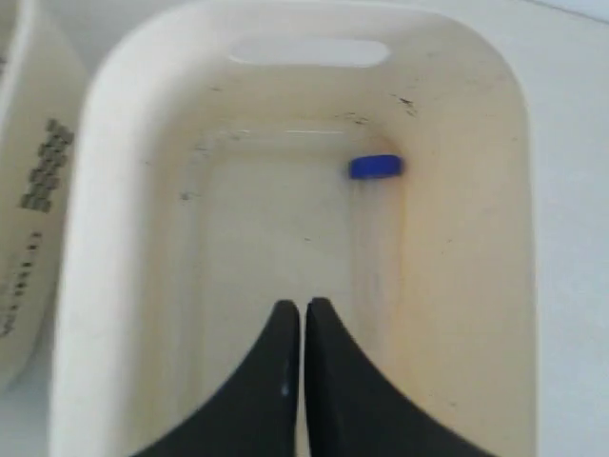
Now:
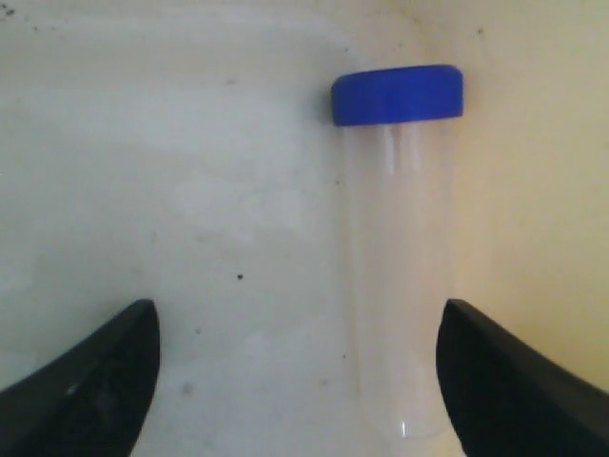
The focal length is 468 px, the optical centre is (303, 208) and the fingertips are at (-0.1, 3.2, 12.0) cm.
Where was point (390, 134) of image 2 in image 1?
[370, 182]
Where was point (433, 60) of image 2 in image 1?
[386, 152]
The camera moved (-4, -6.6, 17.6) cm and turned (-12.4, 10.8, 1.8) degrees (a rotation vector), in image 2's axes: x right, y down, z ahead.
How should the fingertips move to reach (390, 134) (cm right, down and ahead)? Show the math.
Same point in image 1: (370, 182)
Lens distortion: small
Without the rotation = (370, 182) rotated by (12.4, -10.8, -1.8) degrees = (279, 77)
Parallax in x = 279 - 390 = -111 px
Pixels from centre = 279 - 303 = -24 px
Depth = (focal length * move right - pixels from centre * move ahead) / parallax = (468 * (-4) - (-24) * 17.6) / (-111) = (-1872 - (-422.4)) / (-111) = -1449.6 / (-111) = 13.1 cm
Right of the camera = (x - centre x) * depth / focal length = (390 - 303) * 13.1 / 468 = 2.4 cm
Down from the camera = (y - centre y) * depth / focal length = (134 - 208) * 13.1 / 468 = -2.1 cm
From the fingertips = (right, down, depth) - fingertips = (2.4, -2.1, 13.1) - (-0.1, 3.2, 12.0) = (2.5, -5.3, 1.1) cm
If I closed now, would that point be between the fingertips? no
